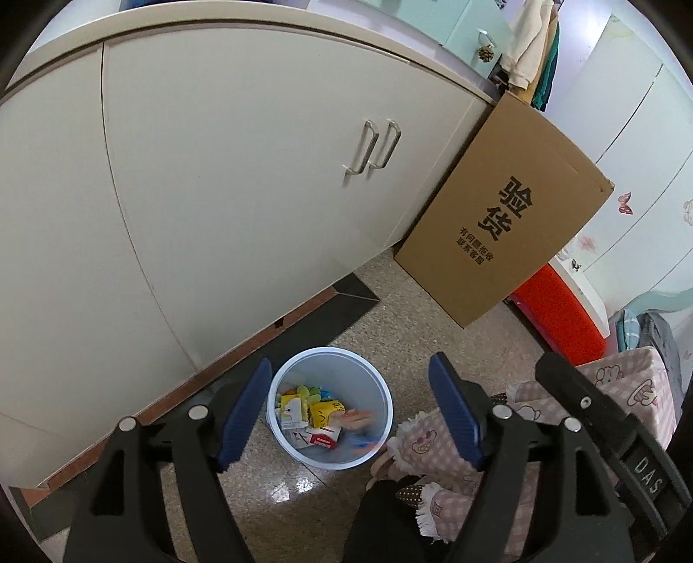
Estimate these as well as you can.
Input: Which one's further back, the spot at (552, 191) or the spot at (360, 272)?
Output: spot at (360, 272)
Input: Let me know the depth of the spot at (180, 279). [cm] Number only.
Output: 31.2
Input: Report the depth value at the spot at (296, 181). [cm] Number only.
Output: 34.9
